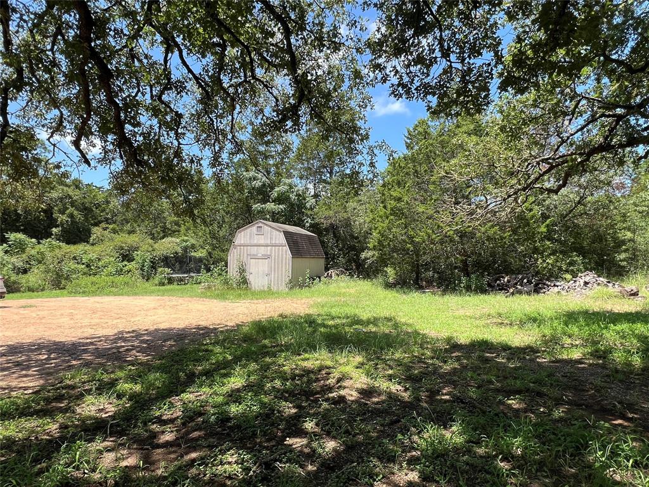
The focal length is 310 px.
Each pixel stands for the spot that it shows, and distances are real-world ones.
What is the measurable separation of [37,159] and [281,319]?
599 cm

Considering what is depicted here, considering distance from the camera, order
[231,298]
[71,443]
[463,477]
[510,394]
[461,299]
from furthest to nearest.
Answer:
1. [231,298]
2. [461,299]
3. [510,394]
4. [71,443]
5. [463,477]

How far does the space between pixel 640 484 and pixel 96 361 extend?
6.68 m

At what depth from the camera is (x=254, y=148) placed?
23.2 ft

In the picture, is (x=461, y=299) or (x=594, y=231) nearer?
(x=461, y=299)

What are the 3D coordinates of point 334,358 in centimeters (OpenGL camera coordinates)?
(16, -179, -481)

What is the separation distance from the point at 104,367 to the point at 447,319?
7.27m

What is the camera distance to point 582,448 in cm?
243

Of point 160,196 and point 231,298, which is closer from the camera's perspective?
point 160,196

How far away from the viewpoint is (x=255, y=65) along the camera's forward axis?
5.71m

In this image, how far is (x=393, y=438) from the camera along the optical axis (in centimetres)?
264

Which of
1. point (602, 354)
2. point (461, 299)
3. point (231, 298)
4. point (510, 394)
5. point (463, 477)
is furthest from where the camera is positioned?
point (231, 298)

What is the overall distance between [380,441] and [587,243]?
18.2 meters

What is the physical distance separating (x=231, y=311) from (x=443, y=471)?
9566 mm

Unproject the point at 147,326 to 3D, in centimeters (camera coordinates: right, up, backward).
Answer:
(-478, -223, -833)

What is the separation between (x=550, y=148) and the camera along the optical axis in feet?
25.6

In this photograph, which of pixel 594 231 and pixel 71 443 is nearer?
pixel 71 443

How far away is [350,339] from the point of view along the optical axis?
594 cm

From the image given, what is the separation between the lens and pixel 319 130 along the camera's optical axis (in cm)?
622

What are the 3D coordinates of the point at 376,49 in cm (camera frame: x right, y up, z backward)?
(82, 307, -487)

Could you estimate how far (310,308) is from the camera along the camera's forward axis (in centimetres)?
1075

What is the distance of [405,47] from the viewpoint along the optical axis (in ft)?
14.9

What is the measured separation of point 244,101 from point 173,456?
19.3ft
